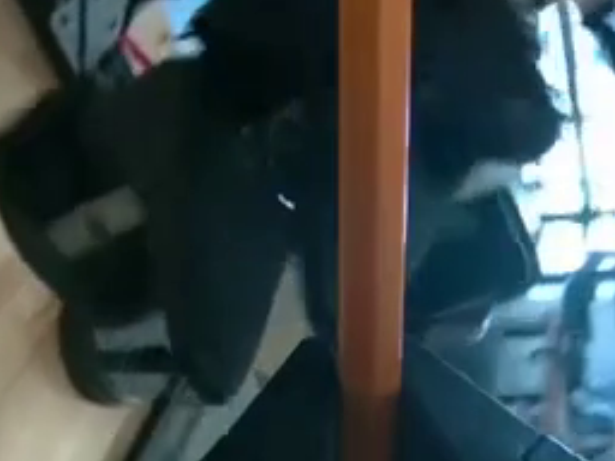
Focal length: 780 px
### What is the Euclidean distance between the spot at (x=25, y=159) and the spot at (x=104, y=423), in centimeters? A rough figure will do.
Somewhere around 49 cm.

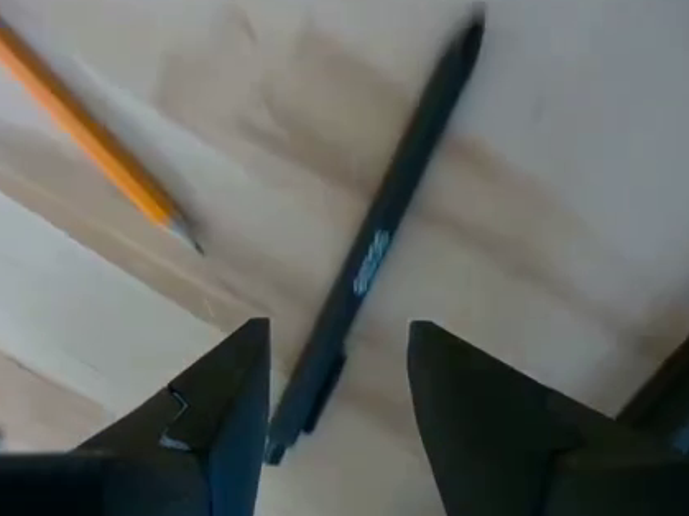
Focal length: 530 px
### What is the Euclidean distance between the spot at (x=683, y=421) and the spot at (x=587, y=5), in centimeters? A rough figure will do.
Somewhere around 12 cm.

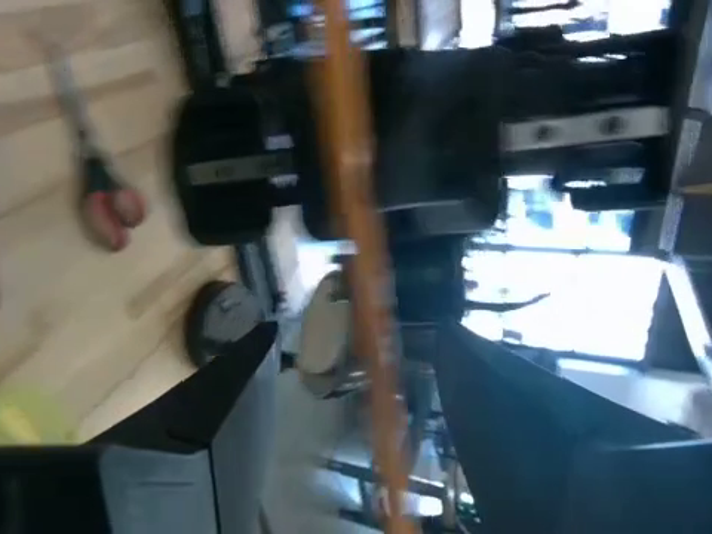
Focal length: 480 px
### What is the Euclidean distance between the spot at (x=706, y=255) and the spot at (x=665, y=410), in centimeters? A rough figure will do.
Somewhere around 139 cm.

